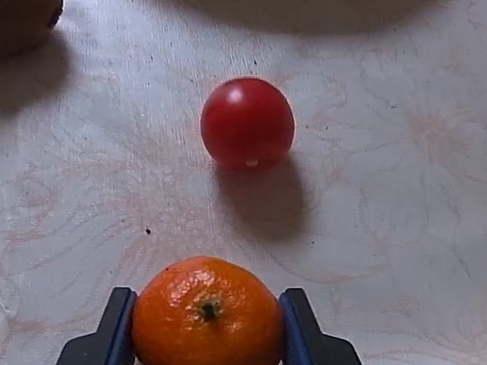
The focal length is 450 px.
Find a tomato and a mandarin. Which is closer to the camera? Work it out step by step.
Tomato: at (247, 122), depth ≈ 13.5 cm
Mandarin: at (206, 330), depth ≈ 9.7 cm
Depths: 9.7 < 13.5
Closer: mandarin
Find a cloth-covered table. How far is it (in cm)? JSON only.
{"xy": [457, 99], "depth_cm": 16.6}
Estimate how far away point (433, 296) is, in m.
0.130
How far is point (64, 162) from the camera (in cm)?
15.7
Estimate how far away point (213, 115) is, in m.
0.139
